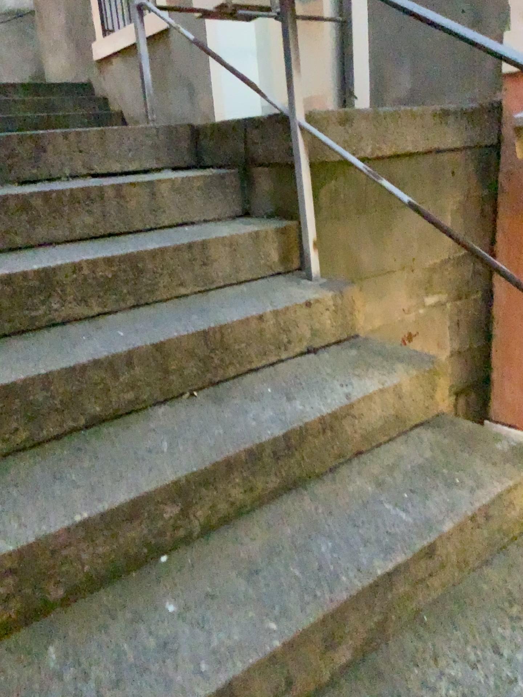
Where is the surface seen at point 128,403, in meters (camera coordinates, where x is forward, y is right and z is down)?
(1.38, -0.32, 0.15)

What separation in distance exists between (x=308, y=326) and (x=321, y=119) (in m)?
0.80

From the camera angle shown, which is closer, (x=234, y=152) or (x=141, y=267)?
(x=141, y=267)

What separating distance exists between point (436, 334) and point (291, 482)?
143 cm

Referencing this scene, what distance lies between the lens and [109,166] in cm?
217

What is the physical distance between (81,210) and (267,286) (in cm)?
64

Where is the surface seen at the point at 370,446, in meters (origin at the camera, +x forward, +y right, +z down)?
(1.48, 0.28, 0.27)

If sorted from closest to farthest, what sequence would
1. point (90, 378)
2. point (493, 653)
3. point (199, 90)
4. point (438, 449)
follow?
1. point (493, 653)
2. point (90, 378)
3. point (438, 449)
4. point (199, 90)

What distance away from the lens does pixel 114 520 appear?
1.07 metres

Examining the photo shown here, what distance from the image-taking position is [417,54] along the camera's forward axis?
2674 millimetres

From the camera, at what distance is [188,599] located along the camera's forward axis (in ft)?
3.40

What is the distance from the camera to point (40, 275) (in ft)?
4.93

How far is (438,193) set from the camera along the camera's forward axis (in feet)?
7.66

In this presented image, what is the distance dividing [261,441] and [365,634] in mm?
426

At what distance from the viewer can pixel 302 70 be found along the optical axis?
3551mm

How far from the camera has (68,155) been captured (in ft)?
6.83

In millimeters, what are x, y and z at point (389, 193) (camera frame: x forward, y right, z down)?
(1801, 404, -461)

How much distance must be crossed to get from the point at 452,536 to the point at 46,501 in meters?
0.81

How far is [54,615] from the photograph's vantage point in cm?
101

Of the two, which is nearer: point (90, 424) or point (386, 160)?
point (90, 424)

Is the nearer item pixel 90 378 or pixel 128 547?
pixel 128 547

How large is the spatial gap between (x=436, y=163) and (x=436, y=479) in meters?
1.42

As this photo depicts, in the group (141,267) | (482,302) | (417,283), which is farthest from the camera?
(482,302)
